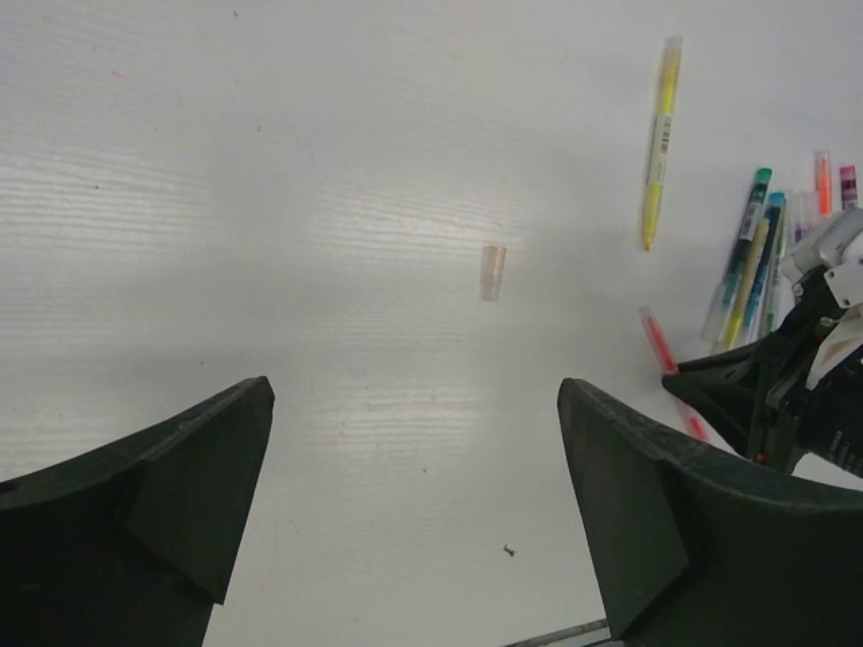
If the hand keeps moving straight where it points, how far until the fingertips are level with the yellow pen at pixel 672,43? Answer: 294 mm
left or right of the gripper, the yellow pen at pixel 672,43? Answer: Right
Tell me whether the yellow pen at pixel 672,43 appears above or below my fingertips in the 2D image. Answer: Above
